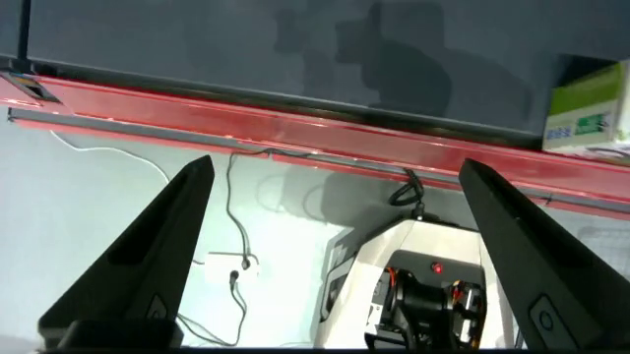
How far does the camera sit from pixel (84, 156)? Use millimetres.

1171 mm

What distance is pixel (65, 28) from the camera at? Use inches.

8.8 in

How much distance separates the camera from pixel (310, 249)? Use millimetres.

1177 mm

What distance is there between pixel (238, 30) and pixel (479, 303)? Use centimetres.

97.4 cm

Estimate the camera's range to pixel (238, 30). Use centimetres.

21.4 cm

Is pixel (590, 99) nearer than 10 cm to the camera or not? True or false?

false

